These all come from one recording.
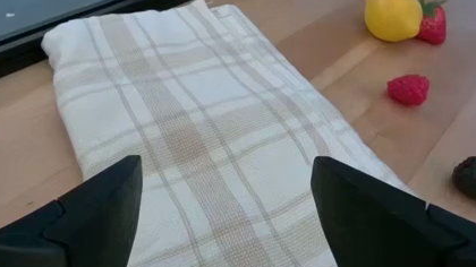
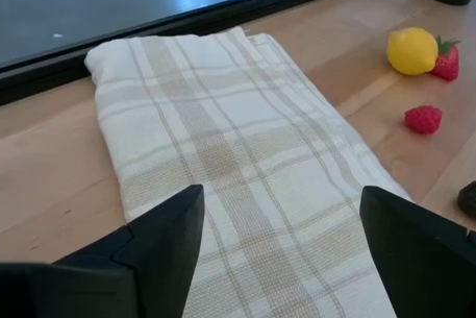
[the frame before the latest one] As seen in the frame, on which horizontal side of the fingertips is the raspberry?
Right
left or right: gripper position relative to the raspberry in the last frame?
Left
